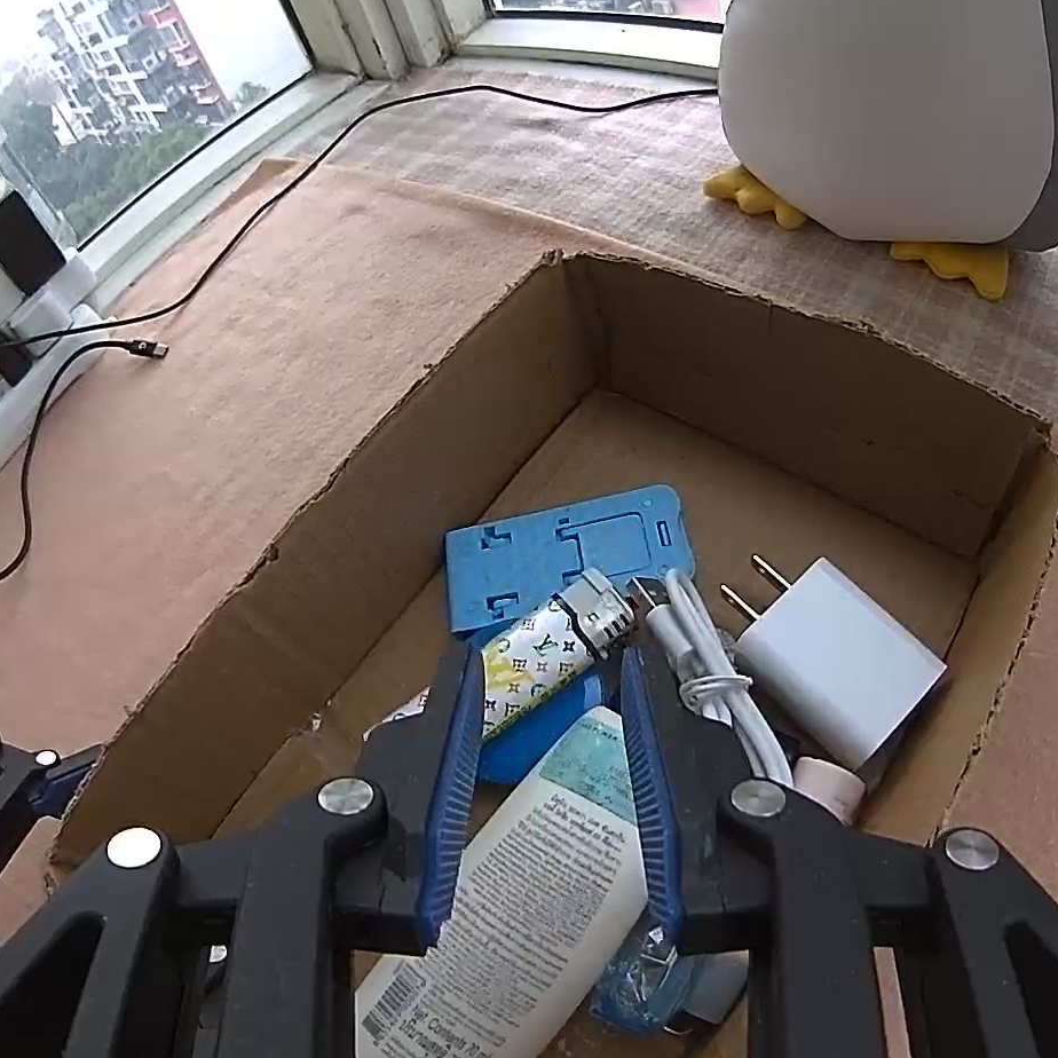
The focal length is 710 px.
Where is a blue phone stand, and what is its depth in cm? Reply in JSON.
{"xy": [547, 544], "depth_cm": 22.0}
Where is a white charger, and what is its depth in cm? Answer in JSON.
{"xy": [845, 658], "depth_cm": 16.1}
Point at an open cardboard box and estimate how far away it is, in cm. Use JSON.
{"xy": [776, 372], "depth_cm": 20.0}
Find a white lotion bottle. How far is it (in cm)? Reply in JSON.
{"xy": [536, 887], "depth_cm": 14.3}
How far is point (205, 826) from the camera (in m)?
0.19
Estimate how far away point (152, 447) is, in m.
0.32
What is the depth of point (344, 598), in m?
0.21
